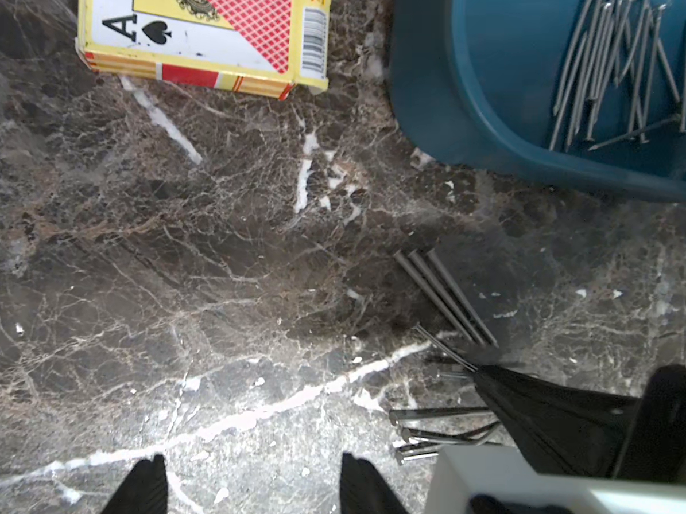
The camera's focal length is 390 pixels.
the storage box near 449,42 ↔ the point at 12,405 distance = 226 millimetres
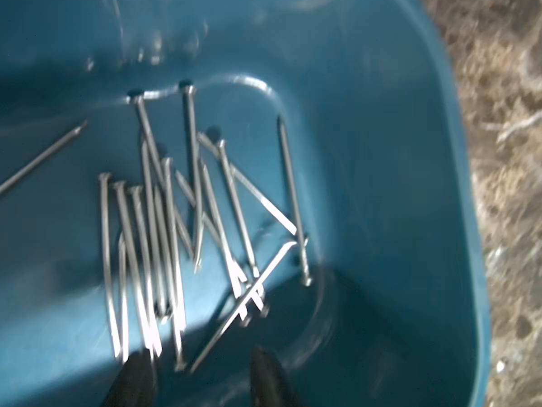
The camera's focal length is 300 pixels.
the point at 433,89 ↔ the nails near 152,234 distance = 108 millimetres
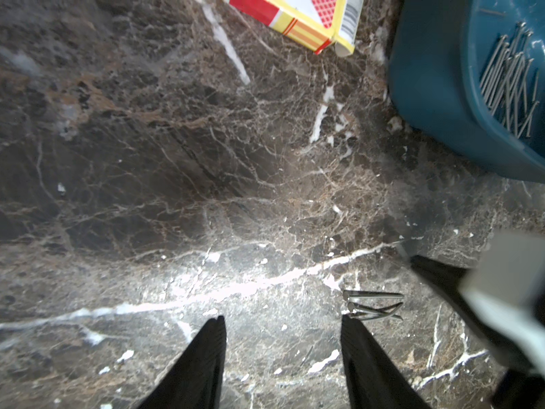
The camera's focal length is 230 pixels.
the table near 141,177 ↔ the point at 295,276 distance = 115 millimetres
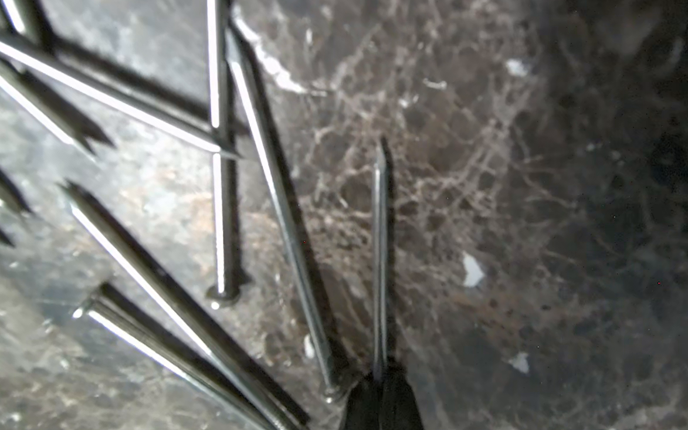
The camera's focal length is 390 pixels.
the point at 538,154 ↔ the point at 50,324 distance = 107 millimetres
